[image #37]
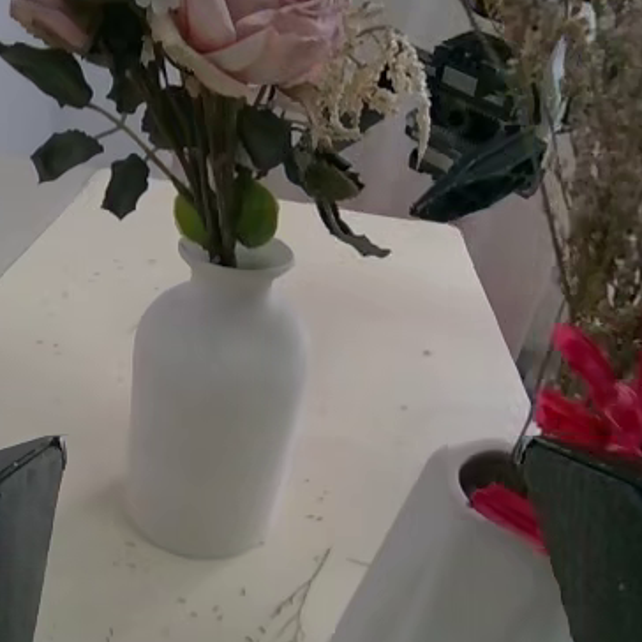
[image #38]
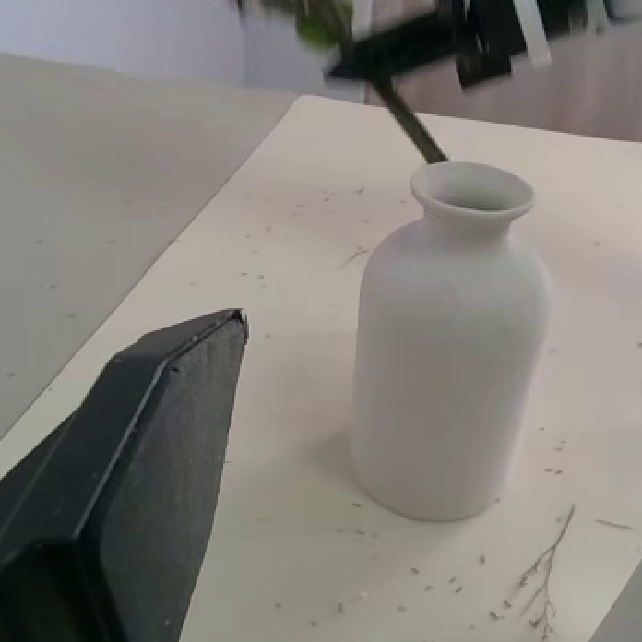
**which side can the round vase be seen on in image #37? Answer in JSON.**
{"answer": "left"}

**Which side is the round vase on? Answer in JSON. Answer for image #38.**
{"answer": "right"}

